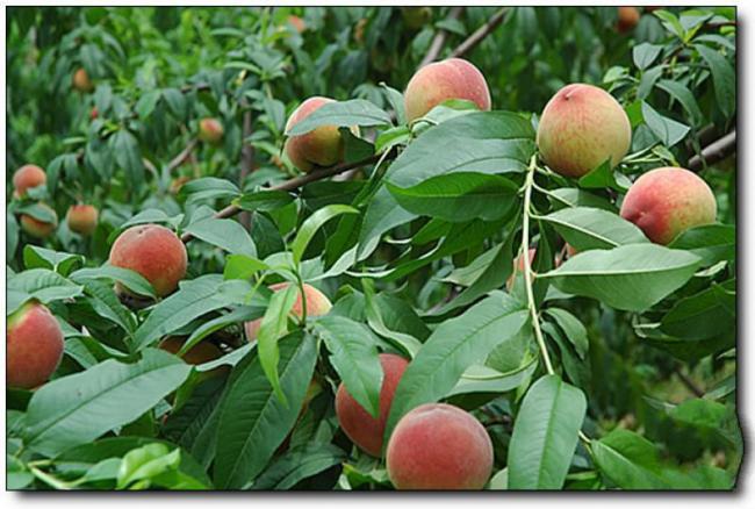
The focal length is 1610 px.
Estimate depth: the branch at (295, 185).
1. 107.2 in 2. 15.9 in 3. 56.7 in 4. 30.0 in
3

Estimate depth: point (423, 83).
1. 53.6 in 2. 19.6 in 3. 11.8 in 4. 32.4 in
1

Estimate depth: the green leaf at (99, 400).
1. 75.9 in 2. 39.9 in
2

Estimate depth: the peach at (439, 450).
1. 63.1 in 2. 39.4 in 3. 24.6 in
2

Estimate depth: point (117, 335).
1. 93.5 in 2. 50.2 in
2

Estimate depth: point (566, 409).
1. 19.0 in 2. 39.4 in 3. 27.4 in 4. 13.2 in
2

